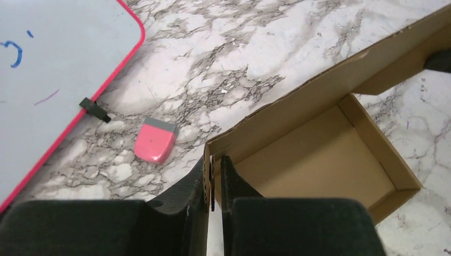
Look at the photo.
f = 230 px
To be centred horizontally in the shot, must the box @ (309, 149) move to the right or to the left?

Left.

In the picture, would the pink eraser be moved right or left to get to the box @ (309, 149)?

Right.

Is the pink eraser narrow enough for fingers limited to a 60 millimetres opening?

Yes.

